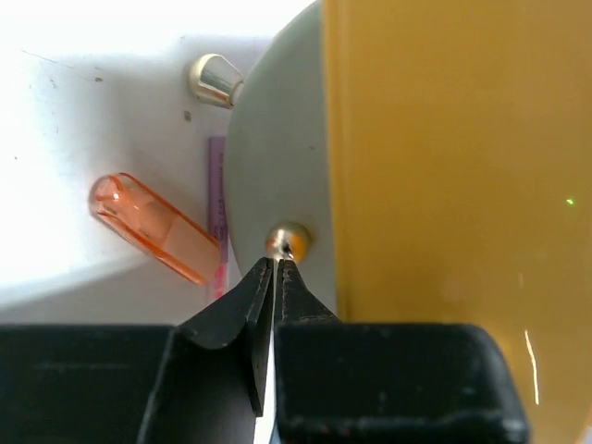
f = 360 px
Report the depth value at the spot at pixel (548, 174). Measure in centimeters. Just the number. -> 8.6
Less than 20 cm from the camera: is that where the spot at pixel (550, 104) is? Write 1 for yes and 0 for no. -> 1
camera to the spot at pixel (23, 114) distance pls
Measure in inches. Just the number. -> 4.6
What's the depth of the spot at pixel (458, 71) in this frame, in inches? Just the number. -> 3.4
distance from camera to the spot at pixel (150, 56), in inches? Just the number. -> 6.5
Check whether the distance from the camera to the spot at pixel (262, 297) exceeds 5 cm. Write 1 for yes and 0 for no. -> 1
